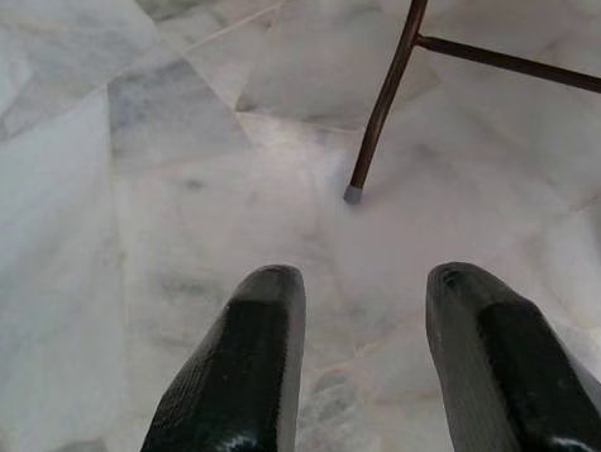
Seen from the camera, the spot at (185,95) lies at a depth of 35.5 inches.
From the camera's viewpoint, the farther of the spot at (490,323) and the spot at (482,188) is the spot at (482,188).
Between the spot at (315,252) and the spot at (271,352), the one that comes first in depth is the spot at (271,352).
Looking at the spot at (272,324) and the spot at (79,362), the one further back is the spot at (79,362).
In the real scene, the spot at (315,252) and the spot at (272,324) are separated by 27.5 inches, point to point.
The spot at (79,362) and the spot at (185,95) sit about 18.1 inches from each other.
